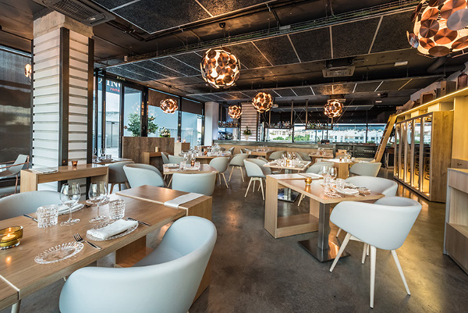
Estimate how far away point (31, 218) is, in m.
1.52
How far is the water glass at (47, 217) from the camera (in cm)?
141.5
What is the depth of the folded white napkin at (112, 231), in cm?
130.5
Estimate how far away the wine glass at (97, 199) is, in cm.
163.8
